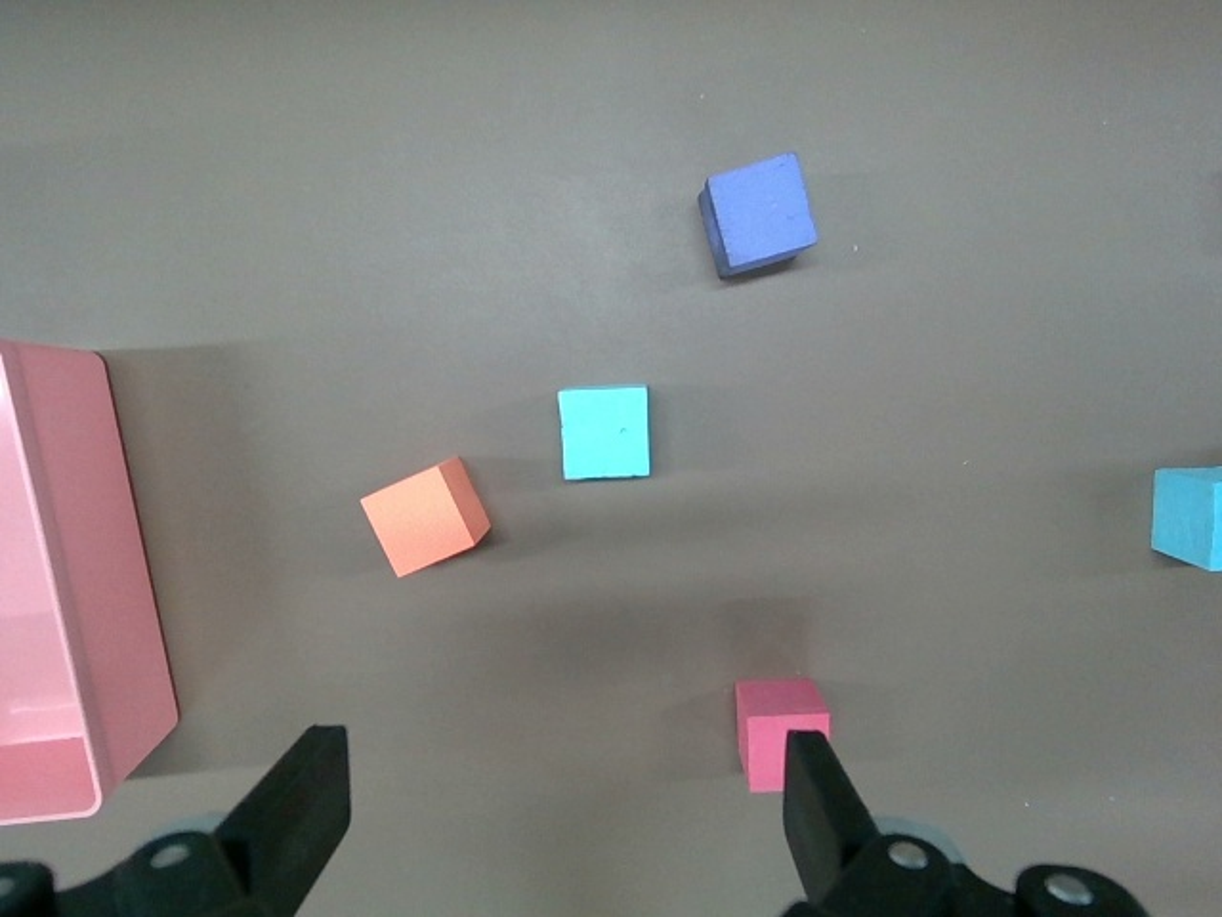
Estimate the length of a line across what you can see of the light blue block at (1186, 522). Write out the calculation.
True size ≈ 6.7 cm
Edges: (1186, 469), (1186, 562)
Size in pixels = 562 − 469 = 93 px
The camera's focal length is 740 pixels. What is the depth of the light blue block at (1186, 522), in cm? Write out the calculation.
Depth = focal length × true size / size in pixels = 740 × 6.7 / 93 = 53.3 cm
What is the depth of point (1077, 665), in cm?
57.3
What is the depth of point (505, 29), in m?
0.510
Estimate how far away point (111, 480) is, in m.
0.536
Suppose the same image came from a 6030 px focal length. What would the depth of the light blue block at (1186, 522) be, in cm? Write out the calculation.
Depth = focal length × true size / size in pixels = 6030 × 6.7 / 93 = 434.4 cm
